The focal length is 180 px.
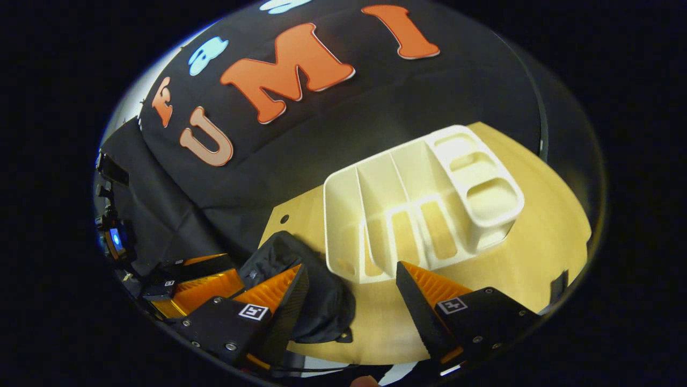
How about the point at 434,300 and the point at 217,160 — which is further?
the point at 217,160

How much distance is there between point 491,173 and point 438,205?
186 millimetres

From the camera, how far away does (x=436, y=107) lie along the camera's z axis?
0.438 meters

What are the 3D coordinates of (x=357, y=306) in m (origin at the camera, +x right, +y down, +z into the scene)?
(0.025, 0.254, 0.292)

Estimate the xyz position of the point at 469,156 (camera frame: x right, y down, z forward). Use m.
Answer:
(0.218, -0.084, 0.236)

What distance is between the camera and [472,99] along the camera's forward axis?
382 millimetres

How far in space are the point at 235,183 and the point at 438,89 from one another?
2.985ft

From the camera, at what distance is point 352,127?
50.8cm

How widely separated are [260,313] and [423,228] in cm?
36.0

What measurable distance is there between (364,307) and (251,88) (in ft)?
2.310

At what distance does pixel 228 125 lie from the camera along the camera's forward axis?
17.75 inches

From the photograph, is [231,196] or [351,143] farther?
[231,196]

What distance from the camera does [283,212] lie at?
744 millimetres

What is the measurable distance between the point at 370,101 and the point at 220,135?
54.2 cm

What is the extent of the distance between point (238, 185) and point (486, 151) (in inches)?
34.80

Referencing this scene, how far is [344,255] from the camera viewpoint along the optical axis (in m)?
0.326

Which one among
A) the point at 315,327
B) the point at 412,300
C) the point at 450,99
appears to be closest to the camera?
the point at 412,300

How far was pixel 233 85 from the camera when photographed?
1.099 ft

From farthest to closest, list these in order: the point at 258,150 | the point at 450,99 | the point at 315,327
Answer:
1. the point at 258,150
2. the point at 450,99
3. the point at 315,327

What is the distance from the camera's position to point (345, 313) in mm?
281

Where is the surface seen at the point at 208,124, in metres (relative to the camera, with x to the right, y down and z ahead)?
(-0.507, -0.310, 0.428)

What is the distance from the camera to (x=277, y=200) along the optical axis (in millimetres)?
787

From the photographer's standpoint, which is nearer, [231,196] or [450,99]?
[450,99]
